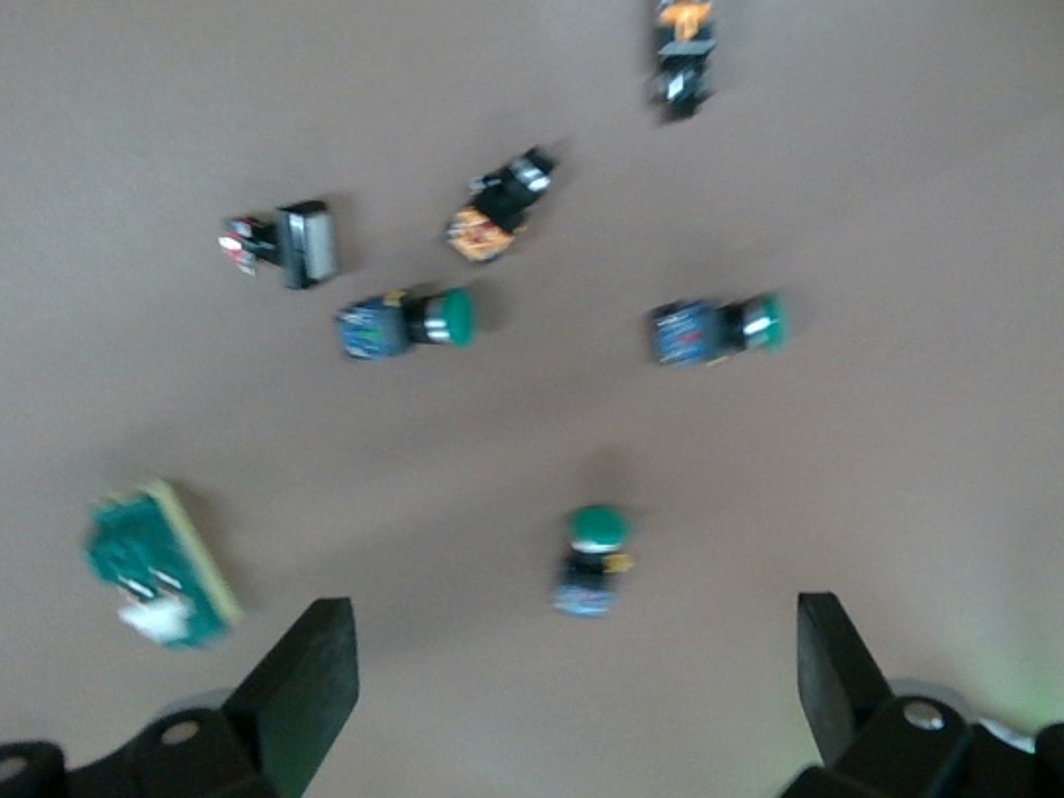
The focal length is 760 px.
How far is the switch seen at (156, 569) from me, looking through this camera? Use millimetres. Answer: 506
